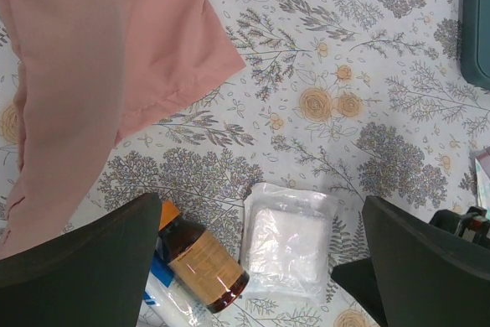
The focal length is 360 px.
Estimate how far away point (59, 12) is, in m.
0.12
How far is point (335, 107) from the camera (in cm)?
40.4
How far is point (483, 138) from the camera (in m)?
0.46
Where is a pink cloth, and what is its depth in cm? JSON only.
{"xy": [107, 16], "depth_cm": 13.7}
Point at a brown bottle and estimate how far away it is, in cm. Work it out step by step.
Pixel: (196, 255)
Edge pixels: (176, 273), (214, 237)
Span in pixels = √((214 − 176)² + (273 − 237)²) = 52 px
True span ≈ 4.1 cm
Distance from the camera = focal length × true span / span in pixels = 360 × 4.1 / 52 = 28.4 cm
